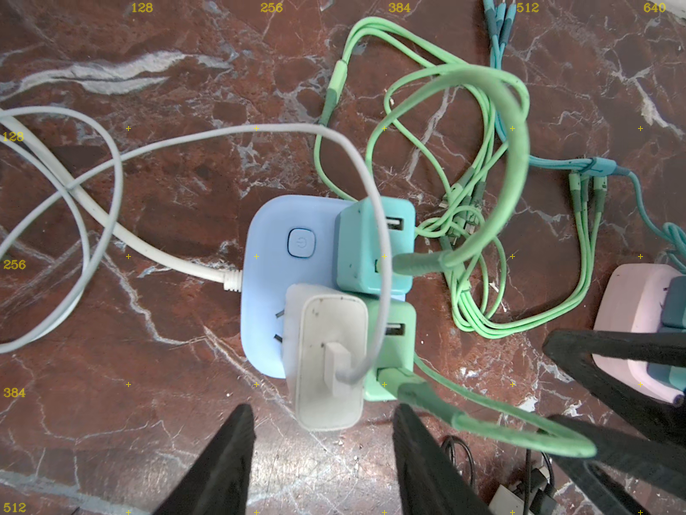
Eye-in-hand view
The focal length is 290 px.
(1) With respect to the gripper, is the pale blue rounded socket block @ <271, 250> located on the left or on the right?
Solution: left
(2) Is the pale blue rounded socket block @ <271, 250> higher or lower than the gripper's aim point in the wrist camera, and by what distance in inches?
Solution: 1 up
